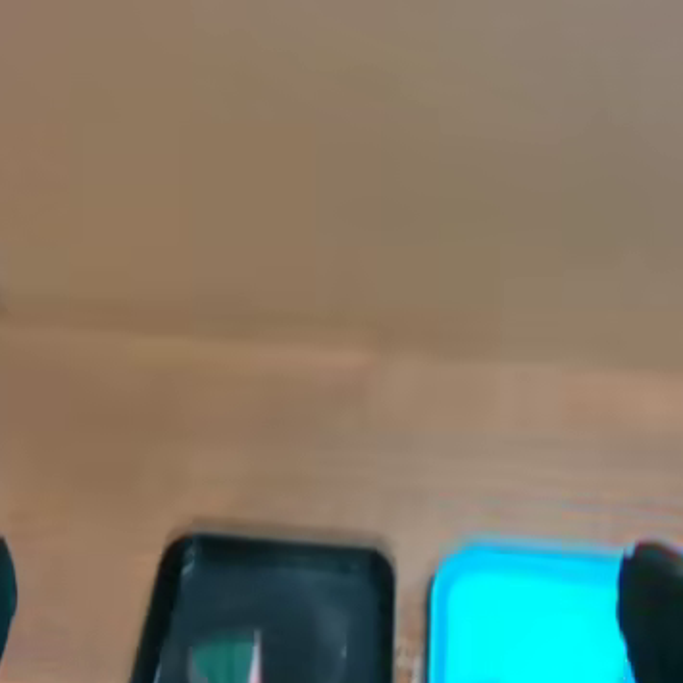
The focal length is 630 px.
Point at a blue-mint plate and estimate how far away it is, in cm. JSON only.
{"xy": [528, 635], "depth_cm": 48.5}
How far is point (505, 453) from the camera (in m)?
0.59
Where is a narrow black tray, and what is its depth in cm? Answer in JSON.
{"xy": [297, 597], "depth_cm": 51.0}
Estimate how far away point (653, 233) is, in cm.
55.1
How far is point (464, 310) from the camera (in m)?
0.65
